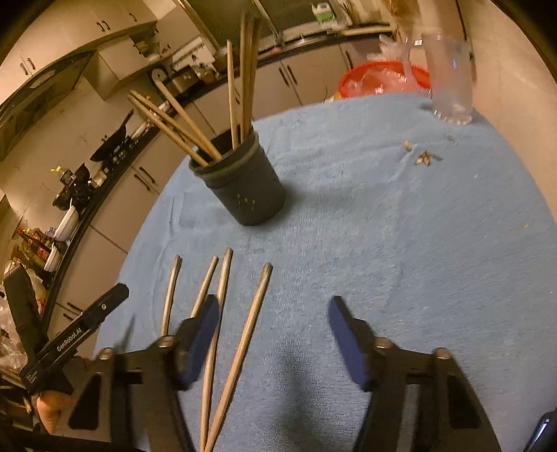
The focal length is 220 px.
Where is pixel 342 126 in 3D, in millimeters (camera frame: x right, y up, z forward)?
(108, 169, 328)

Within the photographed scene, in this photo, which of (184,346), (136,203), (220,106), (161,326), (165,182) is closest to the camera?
(184,346)

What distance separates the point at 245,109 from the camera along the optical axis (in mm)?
181

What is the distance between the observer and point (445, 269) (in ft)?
0.469

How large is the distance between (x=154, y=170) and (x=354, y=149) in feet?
3.775

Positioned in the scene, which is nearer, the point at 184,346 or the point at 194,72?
the point at 184,346

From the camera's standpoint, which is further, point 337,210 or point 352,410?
point 337,210

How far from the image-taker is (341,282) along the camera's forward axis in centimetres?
18.0

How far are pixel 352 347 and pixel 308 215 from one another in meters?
0.177

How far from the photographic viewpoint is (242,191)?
224mm

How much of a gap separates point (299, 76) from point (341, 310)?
1.410 m

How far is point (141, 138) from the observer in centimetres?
105.9

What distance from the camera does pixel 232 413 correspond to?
0.136 meters

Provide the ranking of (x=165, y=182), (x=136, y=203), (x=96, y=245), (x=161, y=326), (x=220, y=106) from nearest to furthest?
(x=161, y=326) → (x=96, y=245) → (x=136, y=203) → (x=165, y=182) → (x=220, y=106)

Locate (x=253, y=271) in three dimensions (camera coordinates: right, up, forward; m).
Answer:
(-0.026, -0.047, 0.223)

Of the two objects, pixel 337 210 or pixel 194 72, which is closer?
pixel 337 210

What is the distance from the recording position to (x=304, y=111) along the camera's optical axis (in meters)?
0.416

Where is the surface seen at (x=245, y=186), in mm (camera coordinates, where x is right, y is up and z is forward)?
(-34, 41, 221)

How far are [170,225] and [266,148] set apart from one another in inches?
8.67

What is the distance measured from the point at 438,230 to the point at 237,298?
0.211 meters

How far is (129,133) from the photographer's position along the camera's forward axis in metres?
1.333

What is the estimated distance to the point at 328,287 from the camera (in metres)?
0.181

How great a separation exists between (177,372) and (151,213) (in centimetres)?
44.4
